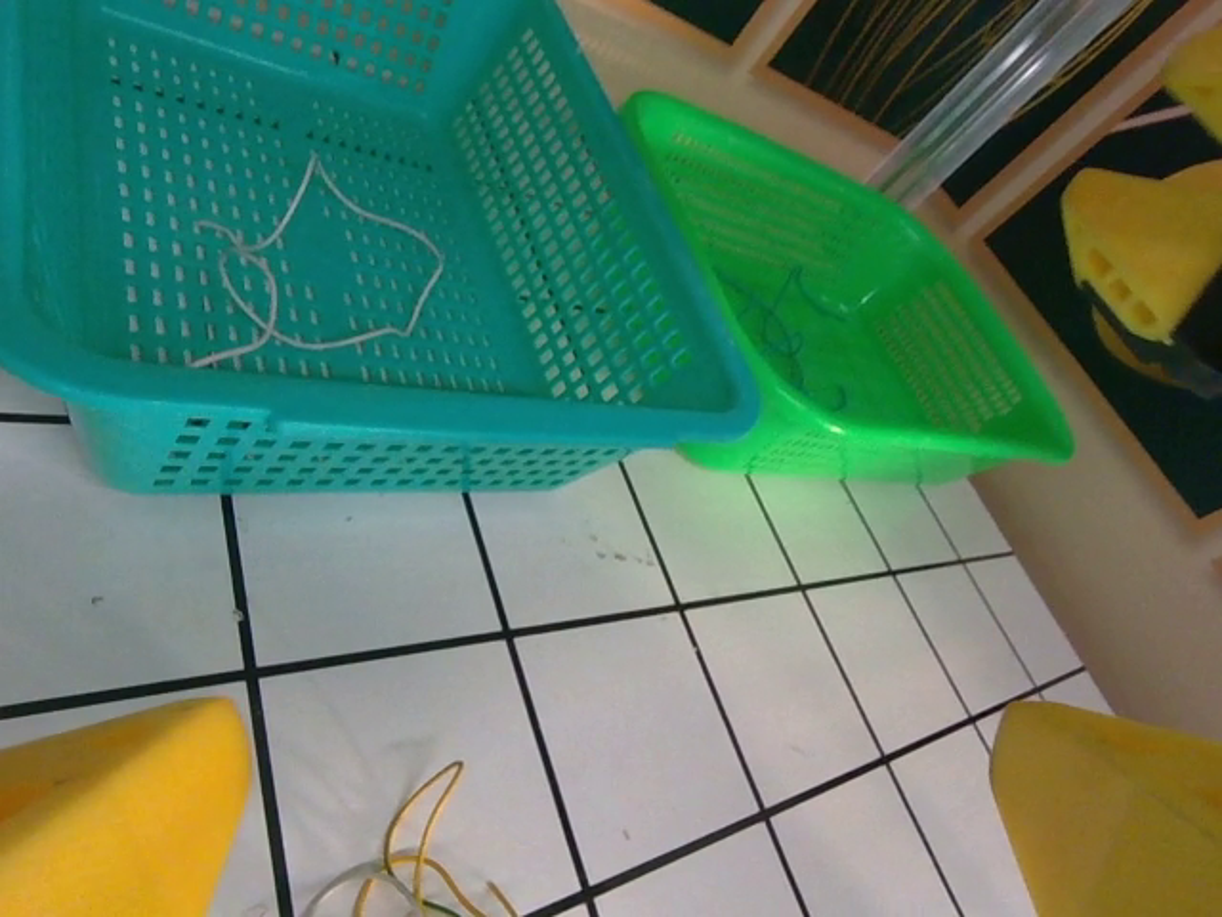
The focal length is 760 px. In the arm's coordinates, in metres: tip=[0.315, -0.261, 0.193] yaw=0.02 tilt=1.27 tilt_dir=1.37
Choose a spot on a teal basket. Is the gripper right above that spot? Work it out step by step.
Teal basket: at (566, 348)
Where the gripper would land: below the picture
Error right in the picture ≈ 0.065 m
Error up in the picture ≈ 0.262 m
Picture right, in the arm's axes = (cos(yaw), sin(yaw)) = (cos(0.02), sin(0.02)) = (1.000, 0.020)
Picture up, in the arm's axes = (-sin(yaw), cos(yaw)) = (-0.020, 1.000)
Move = error right × picture right + error up × picture up = 0.065 × (1.000, 0.020) + 0.262 × (-0.020, 1.000) = (0.060, 0.263) m
Goal = tip + move = (0.315, -0.261) + (0.060, 0.263) = (0.375, 0.002) m
Distance to move = √(0.060² + 0.263²) = 0.270 m
Lined up (within 0.02 m)? 0.270 ≥ 0.02, so no
